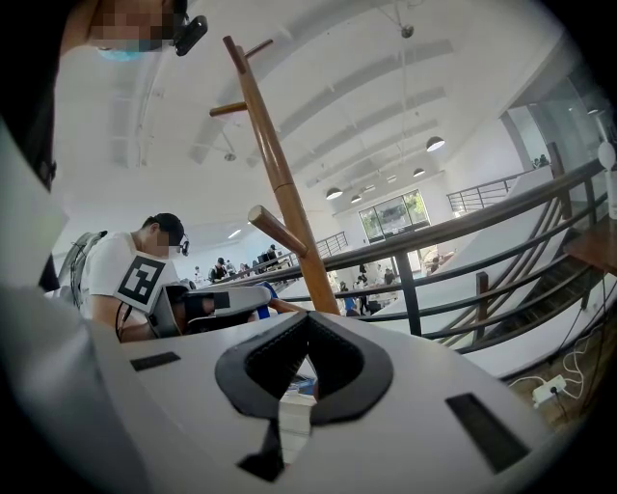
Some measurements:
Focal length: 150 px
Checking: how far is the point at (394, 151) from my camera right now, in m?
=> Roughly 4.320 meters from the viewpoint.
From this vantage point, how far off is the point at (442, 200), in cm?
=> 453.8 centimeters.
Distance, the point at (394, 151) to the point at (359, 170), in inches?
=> It's about 59.3 inches.
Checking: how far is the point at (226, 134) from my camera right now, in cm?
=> Around 223.8 centimeters.
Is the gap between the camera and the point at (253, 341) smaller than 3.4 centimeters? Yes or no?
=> no
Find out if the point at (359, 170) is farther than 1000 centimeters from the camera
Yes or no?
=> no
